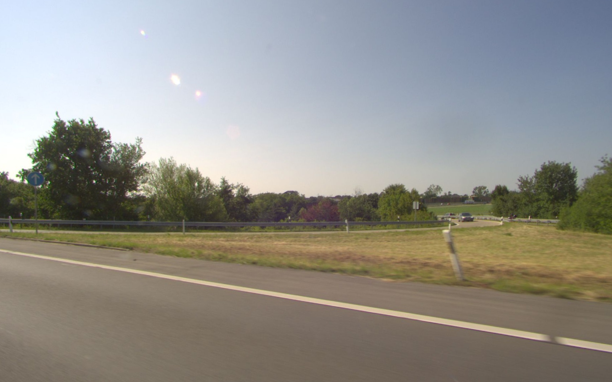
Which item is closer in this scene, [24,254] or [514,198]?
[24,254]

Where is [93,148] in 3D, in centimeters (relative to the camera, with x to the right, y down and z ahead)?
(-1925, -370, 3134)

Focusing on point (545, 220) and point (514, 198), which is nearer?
point (545, 220)

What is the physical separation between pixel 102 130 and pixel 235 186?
15.4 m

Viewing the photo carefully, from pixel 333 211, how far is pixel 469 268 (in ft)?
95.6

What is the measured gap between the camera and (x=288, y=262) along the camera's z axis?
9094 mm

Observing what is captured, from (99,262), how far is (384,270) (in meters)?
7.73

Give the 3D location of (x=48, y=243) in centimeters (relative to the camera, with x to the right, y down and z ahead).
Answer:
(-1086, 213, 1440)

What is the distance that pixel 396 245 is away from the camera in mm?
20556

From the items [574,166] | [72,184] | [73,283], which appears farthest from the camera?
[574,166]

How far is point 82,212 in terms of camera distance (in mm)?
31196

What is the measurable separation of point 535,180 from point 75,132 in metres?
76.6

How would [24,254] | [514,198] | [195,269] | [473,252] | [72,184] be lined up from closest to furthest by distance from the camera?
[195,269] < [24,254] < [473,252] < [72,184] < [514,198]

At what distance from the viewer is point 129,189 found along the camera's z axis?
32.9m

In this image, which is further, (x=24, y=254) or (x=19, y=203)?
(x=19, y=203)

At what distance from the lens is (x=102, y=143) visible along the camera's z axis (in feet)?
104

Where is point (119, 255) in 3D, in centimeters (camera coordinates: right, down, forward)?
(-599, 198, 1100)

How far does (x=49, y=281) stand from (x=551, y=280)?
11.0 meters

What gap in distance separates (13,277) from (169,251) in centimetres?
441

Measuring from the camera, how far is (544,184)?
65.2 meters

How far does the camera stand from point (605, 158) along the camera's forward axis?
29597mm

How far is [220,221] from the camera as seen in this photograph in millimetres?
33310

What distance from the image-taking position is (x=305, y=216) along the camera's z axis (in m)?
37.2
